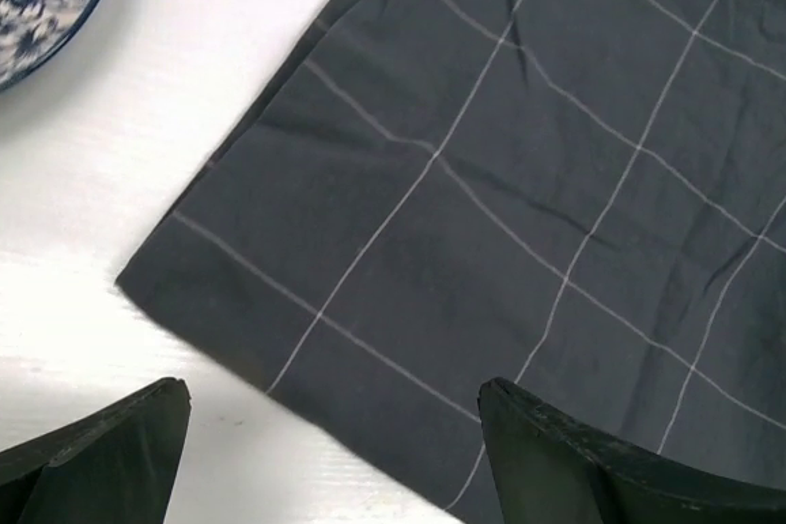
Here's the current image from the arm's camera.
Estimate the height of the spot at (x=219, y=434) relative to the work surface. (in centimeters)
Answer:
0.0
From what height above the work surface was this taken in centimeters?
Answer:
23.1
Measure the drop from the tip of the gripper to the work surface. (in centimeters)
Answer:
8.7
